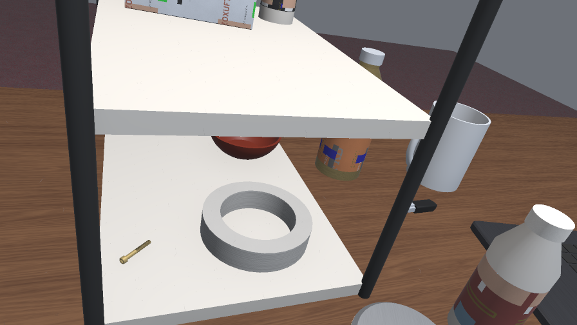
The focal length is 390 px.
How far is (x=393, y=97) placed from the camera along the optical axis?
31.7cm

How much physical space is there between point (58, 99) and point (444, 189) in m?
0.589

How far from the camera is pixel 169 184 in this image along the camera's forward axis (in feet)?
1.447

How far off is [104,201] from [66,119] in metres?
0.222

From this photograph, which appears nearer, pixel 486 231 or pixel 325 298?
pixel 325 298

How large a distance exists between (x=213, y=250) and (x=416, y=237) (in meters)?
0.251

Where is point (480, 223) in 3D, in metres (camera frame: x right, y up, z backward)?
(0.249, -0.079, -0.509)

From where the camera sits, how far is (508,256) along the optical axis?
0.310 metres

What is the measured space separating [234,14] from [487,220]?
1.397 feet

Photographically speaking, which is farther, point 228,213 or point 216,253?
point 228,213

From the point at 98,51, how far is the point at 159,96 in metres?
0.078

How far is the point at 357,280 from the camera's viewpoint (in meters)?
0.373

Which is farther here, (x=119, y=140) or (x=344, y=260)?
(x=119, y=140)

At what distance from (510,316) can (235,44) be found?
32.8cm

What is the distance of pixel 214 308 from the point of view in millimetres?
317

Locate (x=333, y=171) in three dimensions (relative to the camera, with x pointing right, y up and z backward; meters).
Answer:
(0.063, -0.013, -0.548)

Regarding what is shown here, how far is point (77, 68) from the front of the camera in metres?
0.181

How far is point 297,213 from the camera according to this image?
0.403 metres

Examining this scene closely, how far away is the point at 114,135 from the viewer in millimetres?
504

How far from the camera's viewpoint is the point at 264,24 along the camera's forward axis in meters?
0.449

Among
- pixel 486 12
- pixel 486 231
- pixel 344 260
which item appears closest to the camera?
pixel 486 12

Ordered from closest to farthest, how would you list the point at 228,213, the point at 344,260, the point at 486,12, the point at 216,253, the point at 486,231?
the point at 486,12 < the point at 216,253 < the point at 344,260 < the point at 228,213 < the point at 486,231

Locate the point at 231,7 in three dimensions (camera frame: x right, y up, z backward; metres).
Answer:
(-0.058, 0.157, -0.399)
